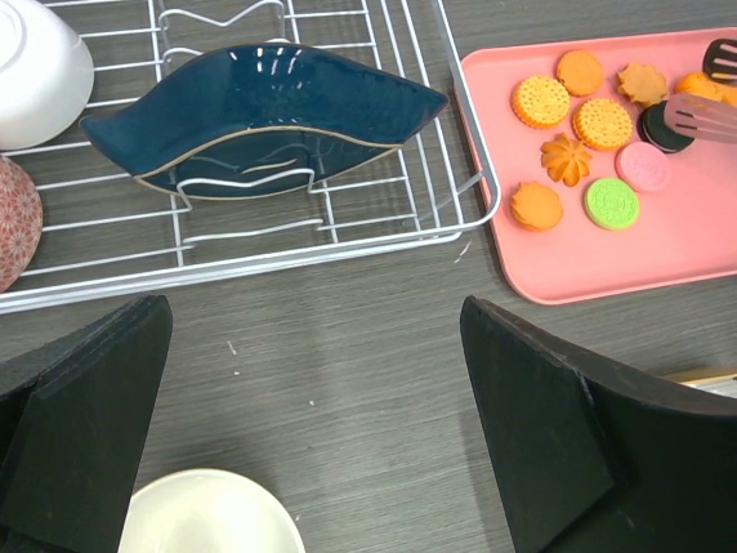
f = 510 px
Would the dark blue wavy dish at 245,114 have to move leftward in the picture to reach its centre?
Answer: No.
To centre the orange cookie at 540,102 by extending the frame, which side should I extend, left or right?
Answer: Right.
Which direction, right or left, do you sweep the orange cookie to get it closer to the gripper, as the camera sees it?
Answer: Left.
